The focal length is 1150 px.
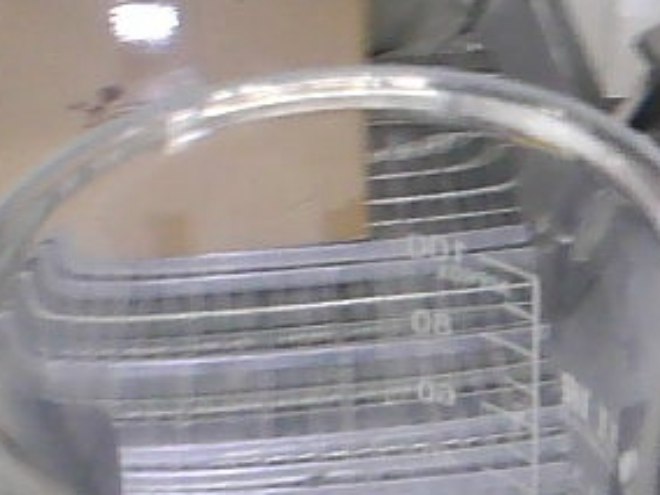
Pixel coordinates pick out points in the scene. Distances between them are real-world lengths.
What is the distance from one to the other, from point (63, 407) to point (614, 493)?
2.04 inches

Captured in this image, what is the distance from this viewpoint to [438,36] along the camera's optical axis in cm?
186.4

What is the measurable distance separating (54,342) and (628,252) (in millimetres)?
57

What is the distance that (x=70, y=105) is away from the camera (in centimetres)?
127.7

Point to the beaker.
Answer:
(354,386)

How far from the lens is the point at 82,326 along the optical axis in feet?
0.39

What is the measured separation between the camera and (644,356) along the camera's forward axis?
10.9 centimetres

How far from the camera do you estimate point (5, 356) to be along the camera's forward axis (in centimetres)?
10.7

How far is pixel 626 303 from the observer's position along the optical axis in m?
0.11

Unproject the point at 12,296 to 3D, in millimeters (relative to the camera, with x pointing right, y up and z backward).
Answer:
(-30, -5, -112)

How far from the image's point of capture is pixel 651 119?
1459 mm

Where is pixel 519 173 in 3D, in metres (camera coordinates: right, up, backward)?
(0.019, 0.008, -0.116)

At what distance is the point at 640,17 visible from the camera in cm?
175.9

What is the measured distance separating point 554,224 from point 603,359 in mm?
15

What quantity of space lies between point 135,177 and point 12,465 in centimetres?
3.5
